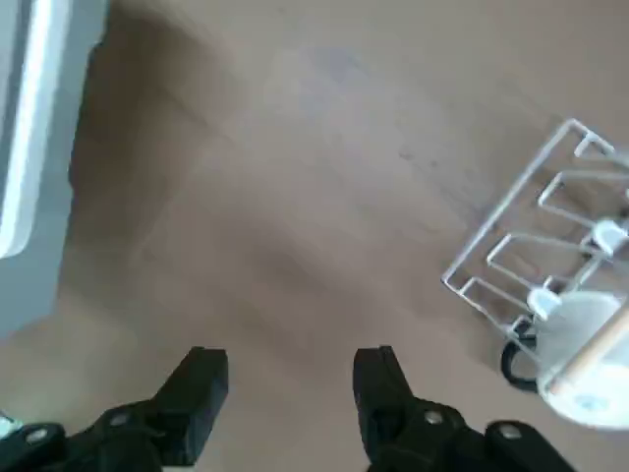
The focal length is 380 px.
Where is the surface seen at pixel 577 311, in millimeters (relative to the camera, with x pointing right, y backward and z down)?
(235, -340, 64)

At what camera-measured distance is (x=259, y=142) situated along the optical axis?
434 millimetres

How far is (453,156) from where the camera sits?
0.430 metres

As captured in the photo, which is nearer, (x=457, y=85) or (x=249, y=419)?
(x=457, y=85)

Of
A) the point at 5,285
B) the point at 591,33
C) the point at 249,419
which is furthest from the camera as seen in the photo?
the point at 249,419

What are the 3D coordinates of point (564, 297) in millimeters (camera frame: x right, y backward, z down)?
(244, -372, 57)

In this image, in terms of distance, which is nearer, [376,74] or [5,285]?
[5,285]

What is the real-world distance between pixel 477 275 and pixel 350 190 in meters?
0.183

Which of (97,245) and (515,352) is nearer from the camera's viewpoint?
(515,352)

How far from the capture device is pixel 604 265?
444 mm

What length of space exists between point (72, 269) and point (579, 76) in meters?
0.632

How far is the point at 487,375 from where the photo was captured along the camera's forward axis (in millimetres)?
476

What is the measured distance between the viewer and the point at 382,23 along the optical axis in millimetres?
407

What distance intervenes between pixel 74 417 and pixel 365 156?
514 millimetres

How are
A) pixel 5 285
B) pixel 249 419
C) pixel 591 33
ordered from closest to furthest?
pixel 5 285 → pixel 591 33 → pixel 249 419

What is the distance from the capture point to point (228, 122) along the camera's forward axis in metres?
0.432

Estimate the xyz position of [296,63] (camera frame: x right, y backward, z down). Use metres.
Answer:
(-0.023, -0.418, -0.195)

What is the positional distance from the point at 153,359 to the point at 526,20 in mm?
590

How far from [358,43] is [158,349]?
43.9 centimetres

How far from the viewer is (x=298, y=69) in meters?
0.419

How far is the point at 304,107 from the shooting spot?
426 mm

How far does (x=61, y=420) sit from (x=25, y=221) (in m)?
0.441

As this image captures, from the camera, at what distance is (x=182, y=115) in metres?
0.432
